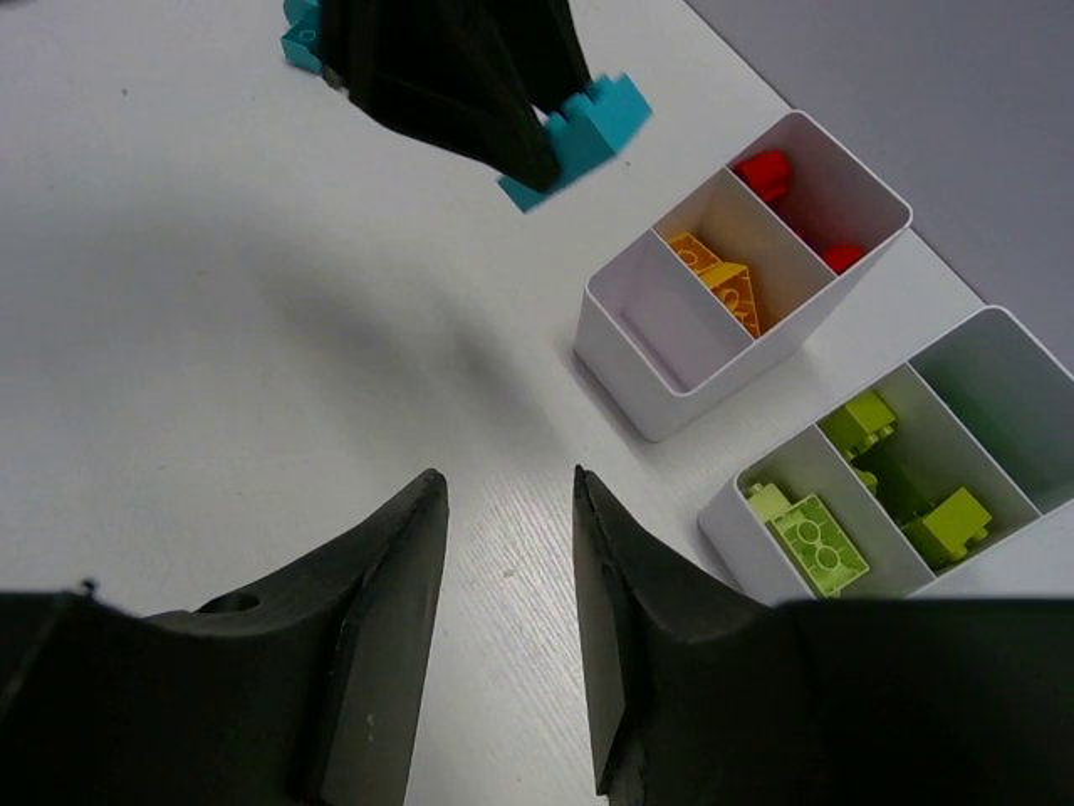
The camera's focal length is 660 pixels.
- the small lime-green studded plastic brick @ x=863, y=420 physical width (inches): 1.3
